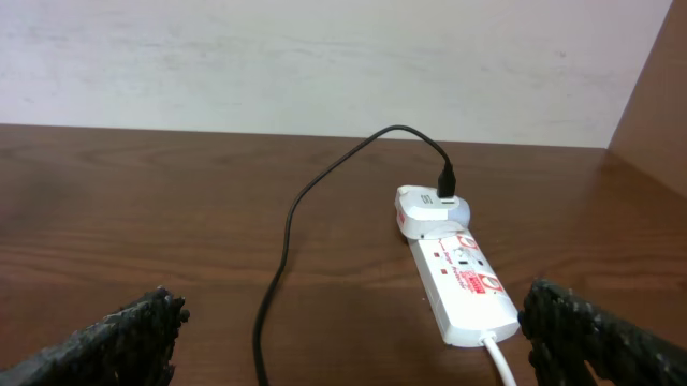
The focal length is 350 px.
The socket strip at (x=464, y=288) appears at a camera distance of 289 mm.
The depth at the point at (x=551, y=220) is 432 mm.
A string stretched from the socket strip at (x=464, y=288) to the point at (x=359, y=109) would measure 383 mm.
